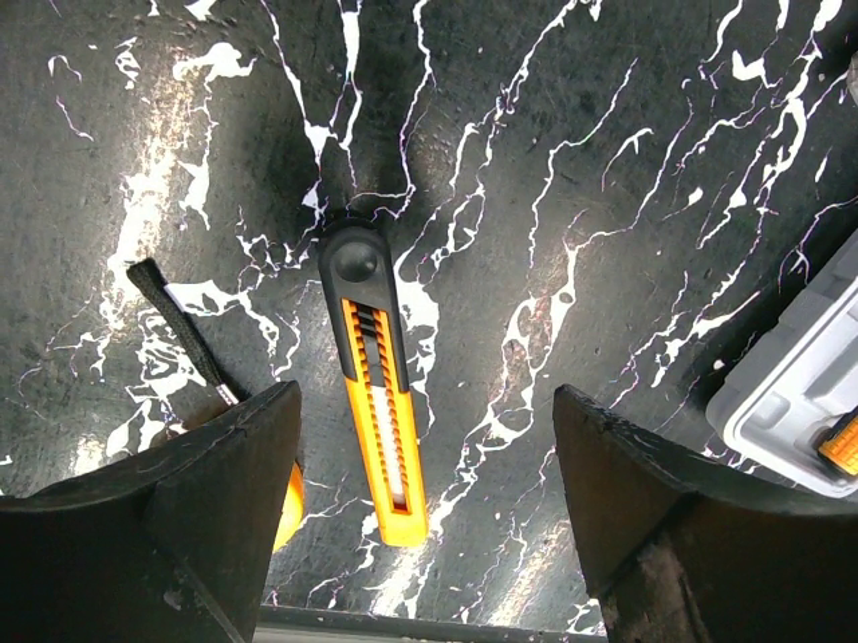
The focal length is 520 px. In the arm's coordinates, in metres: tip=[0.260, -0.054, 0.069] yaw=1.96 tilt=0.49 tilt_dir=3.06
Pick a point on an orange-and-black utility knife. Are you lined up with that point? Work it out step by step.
Orange-and-black utility knife: pixel (355, 267)
Going straight down, the gripper lands at: (396, 328)
Offset right in the image ~ -0.014 m
Offset up in the image ~ 0.024 m
Image right, in the arm's axes = (cos(yaw), sin(yaw)) = (cos(1.96), sin(1.96)) = (-0.379, 0.925)
Image up, in the arm's axes = (-sin(yaw), cos(yaw)) = (-0.925, -0.379)
Move = offset right * image right + offset up * image up = -0.014 * (-0.379, 0.925) + 0.024 * (-0.925, -0.379) = (-0.017, -0.022) m
Target = tip + move = (0.260, -0.054) + (-0.017, -0.022) = (0.243, -0.076) m
Distance to move = sqrt((-0.017)**2 + (-0.022)**2) = 0.028 m
Lined up (within 0.02 m)? 0.028 >= 0.02, so no
